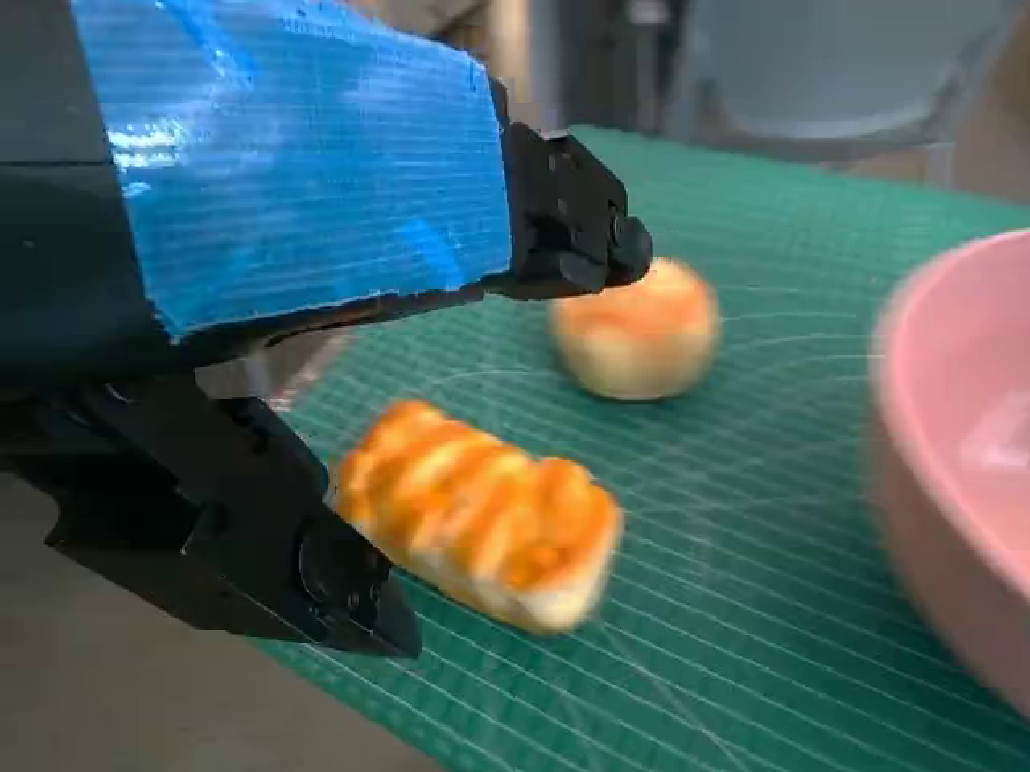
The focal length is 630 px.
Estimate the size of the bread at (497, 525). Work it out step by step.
Physical span ~ 10.7 cm
Edge pixels: (343, 463), (607, 570)
Span in pixels = sqrt((607 - 343)**2 + (570 - 463)**2) = 285 px
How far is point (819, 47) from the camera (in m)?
0.85
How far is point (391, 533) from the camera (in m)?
0.23
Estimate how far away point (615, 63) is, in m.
1.07
